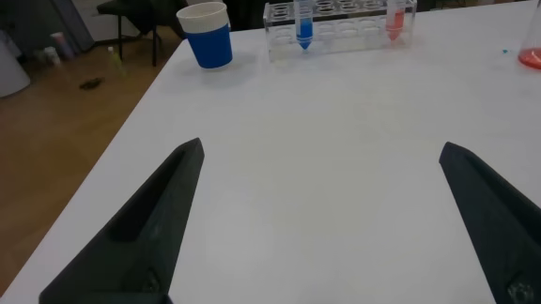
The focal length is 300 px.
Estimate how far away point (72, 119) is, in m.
1.846
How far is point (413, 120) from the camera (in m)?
0.360
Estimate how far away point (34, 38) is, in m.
2.527
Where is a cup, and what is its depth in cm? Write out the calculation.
Pixel: (203, 17)
Edges: (187, 39), (228, 32)
Apparent size = √((228 − 187)² + (39 − 32)²) = 42 px
Physical size ≈ 6.3 cm
Depth = focal length × physical size / apparent size = 300 × 6.3 / 42 = 45.0 cm
